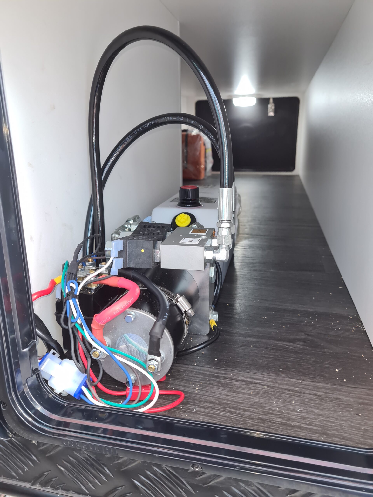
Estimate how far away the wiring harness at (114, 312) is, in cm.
39.0
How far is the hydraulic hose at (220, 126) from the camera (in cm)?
42.9
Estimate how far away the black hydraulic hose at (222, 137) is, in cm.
42.9
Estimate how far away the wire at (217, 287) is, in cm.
50.3
